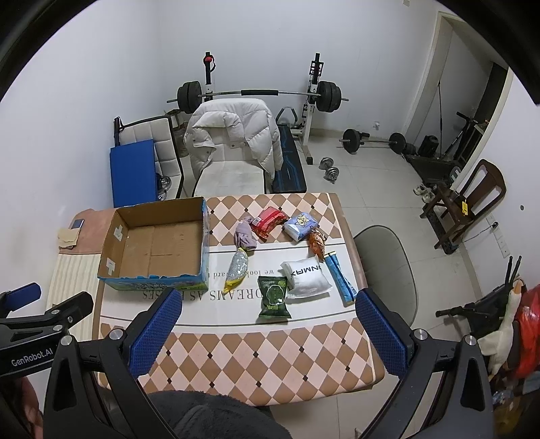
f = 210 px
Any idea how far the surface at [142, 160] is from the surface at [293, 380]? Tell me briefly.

Around 49.8in.

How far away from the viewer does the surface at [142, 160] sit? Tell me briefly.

Its depth is about 39.8in.

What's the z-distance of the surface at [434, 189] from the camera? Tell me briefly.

71.5in from the camera.

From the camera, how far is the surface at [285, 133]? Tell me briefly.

I'd say 79.2in.

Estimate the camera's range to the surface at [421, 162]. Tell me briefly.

I'd say 86.3in.

